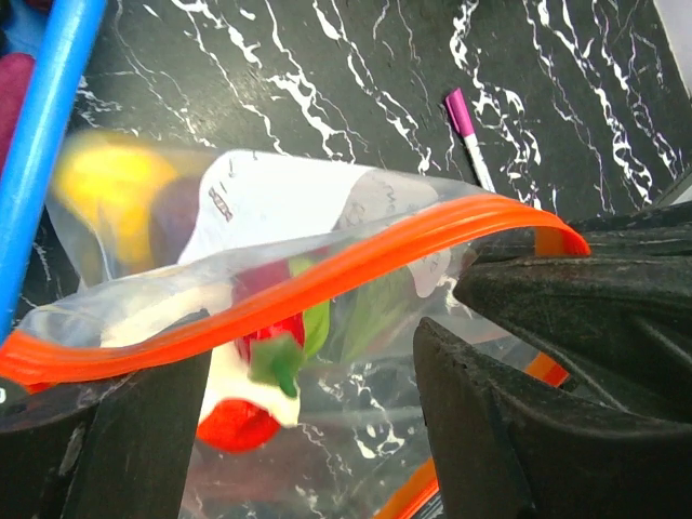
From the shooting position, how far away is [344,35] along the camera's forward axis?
0.377 metres

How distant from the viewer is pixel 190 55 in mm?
331

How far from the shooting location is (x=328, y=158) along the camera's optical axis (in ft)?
1.251

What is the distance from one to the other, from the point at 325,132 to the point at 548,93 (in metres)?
0.239

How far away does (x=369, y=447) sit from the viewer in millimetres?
423

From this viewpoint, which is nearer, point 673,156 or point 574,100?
point 574,100

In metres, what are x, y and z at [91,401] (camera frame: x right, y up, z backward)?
(-0.042, -0.023, -0.073)

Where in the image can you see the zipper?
(297, 289)

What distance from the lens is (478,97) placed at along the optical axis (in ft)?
1.426

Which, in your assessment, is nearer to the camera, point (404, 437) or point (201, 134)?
point (201, 134)

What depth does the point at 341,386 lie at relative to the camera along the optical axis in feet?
1.330

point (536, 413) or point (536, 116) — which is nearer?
point (536, 413)

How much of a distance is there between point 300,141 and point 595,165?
0.325 meters

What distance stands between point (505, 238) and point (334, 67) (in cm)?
30.7

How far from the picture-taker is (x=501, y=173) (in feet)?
1.488

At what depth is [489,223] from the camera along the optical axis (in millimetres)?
92

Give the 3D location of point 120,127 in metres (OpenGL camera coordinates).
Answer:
(-0.158, 0.093, -0.316)

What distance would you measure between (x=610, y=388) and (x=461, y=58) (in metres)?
0.379
